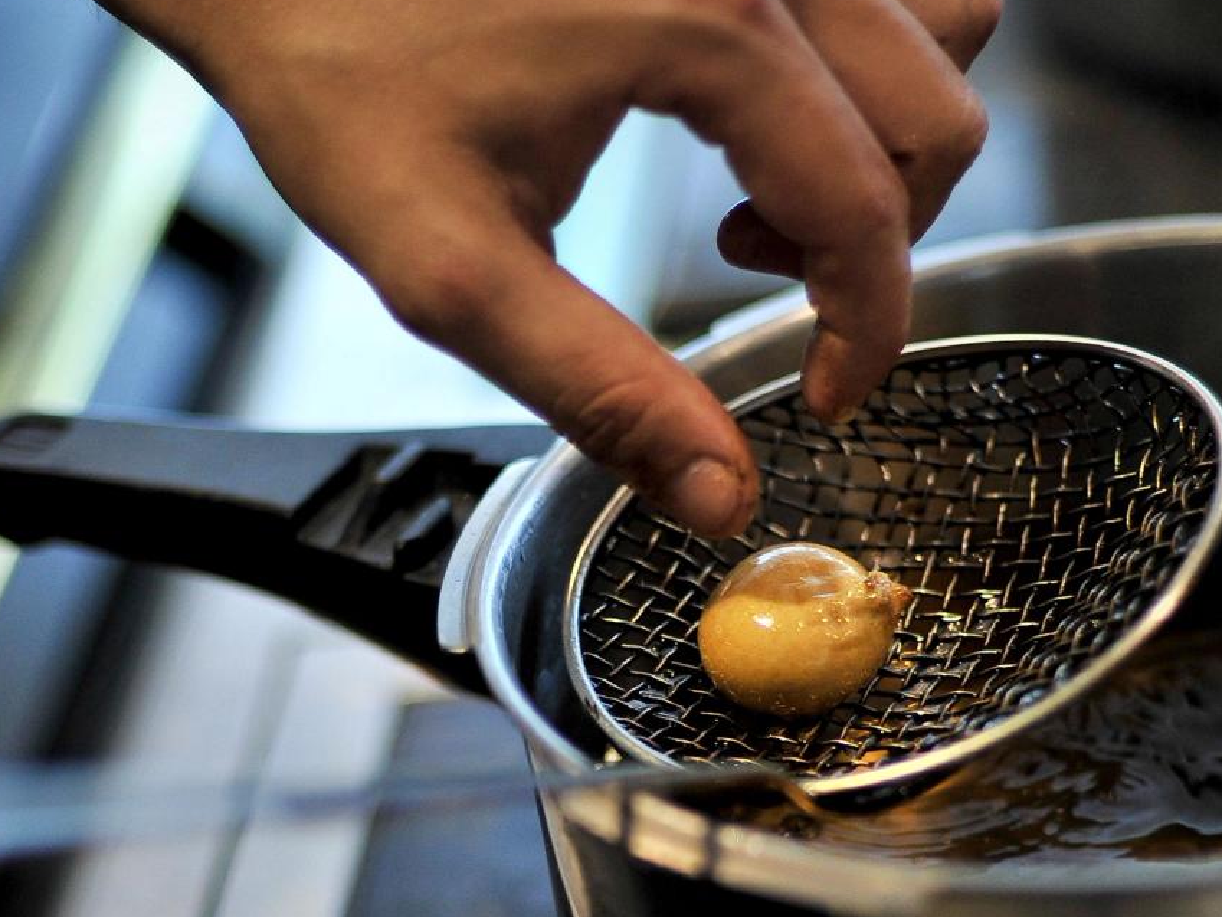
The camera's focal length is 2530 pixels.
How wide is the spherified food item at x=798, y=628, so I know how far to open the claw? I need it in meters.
around 0.030 m
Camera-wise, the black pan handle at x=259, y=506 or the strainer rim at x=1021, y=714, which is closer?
the strainer rim
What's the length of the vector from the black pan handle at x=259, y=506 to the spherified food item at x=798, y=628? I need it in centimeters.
around 8.5 cm
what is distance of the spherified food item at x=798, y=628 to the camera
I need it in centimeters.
around 34.7 cm
